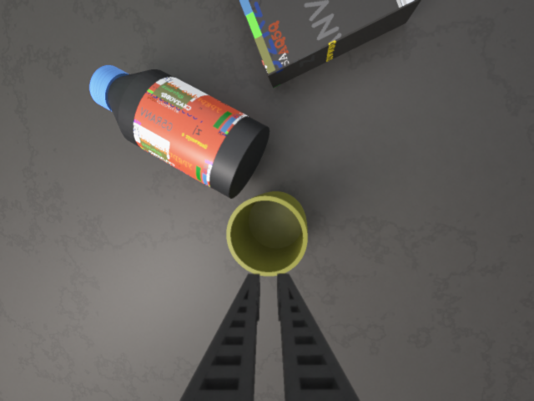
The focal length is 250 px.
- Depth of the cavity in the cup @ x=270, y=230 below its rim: 4.5cm
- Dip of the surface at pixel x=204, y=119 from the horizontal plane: 27 deg
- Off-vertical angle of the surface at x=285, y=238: 90 deg
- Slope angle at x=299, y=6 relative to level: 0 deg
